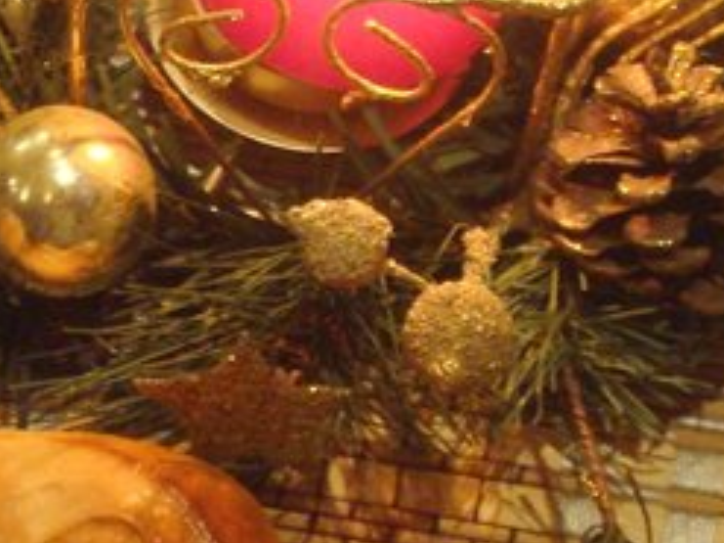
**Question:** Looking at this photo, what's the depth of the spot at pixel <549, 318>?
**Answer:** It's about 0.478 m away.

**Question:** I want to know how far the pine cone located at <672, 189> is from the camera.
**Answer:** Close to 0.461 m.

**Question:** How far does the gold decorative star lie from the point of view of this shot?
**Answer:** Roughly 0.463 m.

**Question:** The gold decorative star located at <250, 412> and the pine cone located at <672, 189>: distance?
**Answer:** Around 0.082 m, point to point.

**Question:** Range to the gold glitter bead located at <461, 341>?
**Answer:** 0.451 m.

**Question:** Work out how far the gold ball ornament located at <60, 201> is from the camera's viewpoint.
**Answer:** The gold ball ornament located at <60, 201> sits about 0.456 m away.

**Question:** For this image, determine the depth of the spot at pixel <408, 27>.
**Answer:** 0.466 m, roughly.

